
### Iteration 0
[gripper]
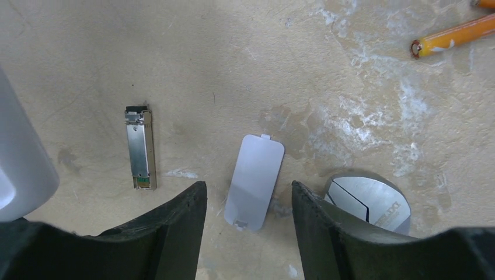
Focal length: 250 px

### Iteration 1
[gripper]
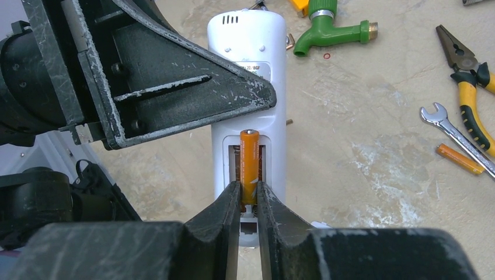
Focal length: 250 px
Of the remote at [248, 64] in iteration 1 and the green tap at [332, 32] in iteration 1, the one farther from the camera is the green tap.
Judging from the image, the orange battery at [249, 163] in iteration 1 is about 4.3 cm long.
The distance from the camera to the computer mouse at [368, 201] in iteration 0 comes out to 14.4 cm.
